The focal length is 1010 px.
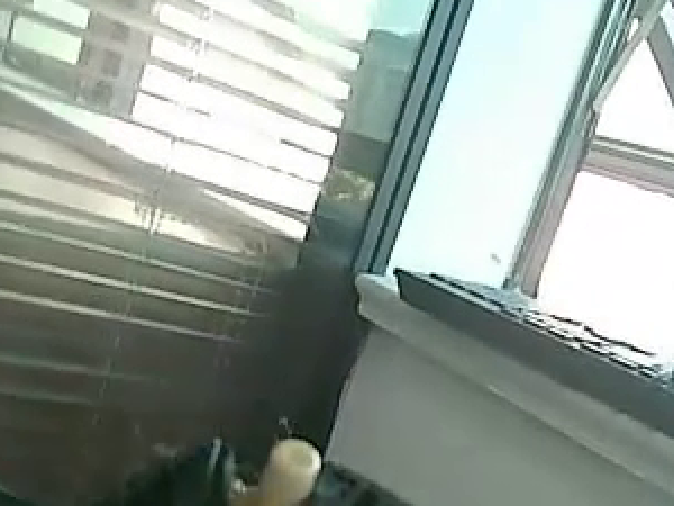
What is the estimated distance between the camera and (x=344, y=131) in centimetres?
79.9

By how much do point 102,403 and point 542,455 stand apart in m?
0.324

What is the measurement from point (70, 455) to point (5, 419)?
5.9 centimetres

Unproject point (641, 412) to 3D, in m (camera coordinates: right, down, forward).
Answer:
(0.165, 0.087, 0.549)

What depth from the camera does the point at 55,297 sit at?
705 millimetres

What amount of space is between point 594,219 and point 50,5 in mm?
842

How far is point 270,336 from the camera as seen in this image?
2.675 ft

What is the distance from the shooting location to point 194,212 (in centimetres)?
75.0

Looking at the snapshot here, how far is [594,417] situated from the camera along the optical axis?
1.897 feet

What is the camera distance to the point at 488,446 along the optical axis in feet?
2.227

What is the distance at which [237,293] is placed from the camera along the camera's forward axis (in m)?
0.789

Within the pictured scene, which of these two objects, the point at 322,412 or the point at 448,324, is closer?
the point at 448,324

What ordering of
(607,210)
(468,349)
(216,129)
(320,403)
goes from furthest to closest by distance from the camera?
(607,210) > (320,403) > (216,129) > (468,349)

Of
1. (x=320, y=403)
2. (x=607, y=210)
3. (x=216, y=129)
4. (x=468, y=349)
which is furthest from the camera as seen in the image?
(x=607, y=210)

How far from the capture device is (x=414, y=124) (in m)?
0.797

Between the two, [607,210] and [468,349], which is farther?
[607,210]

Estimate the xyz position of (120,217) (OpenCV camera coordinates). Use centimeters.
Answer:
(-15.4, -2.5, 71.9)

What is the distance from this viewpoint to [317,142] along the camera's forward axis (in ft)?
2.600

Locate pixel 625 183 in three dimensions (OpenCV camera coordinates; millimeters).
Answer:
(378, -91, 1334)

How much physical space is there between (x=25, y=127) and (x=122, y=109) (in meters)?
0.067

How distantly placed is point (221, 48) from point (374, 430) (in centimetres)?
30.9

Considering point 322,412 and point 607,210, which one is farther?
point 607,210

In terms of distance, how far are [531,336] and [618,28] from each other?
0.397 meters
